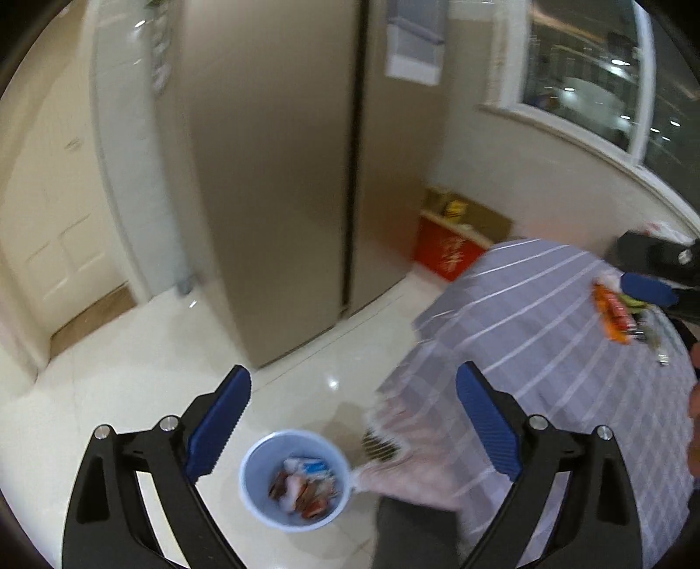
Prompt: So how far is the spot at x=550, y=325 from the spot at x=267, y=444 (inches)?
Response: Roughly 24.1 inches in a straight line.

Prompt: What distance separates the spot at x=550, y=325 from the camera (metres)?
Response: The spot at x=550, y=325 sits about 0.241 metres away.

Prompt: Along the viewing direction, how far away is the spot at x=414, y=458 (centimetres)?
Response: Approximately 23.3 centimetres.

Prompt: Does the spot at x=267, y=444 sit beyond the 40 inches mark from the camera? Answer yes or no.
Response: No

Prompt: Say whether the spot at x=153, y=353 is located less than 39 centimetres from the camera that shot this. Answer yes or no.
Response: No

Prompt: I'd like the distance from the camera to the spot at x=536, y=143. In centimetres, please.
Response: Depth: 89.5 centimetres.

